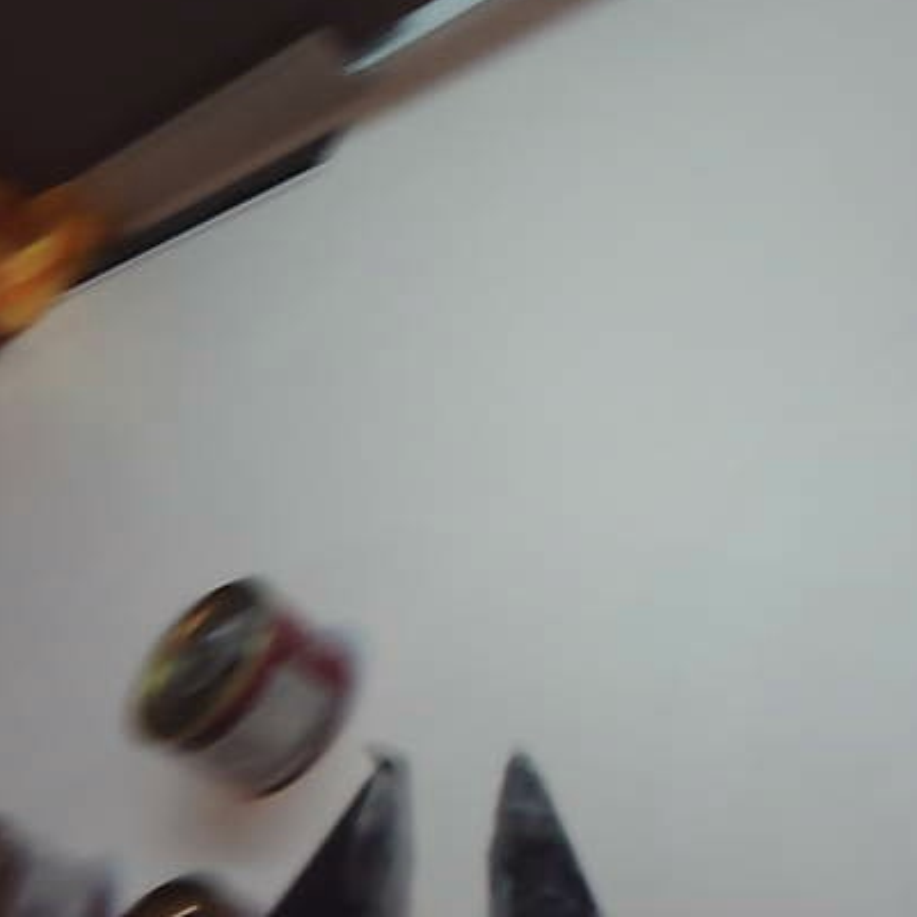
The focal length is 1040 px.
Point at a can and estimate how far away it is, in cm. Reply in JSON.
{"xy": [241, 687], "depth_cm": 29.3}
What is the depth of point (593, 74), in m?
0.533
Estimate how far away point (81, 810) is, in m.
0.360
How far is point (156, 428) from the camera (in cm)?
56.2
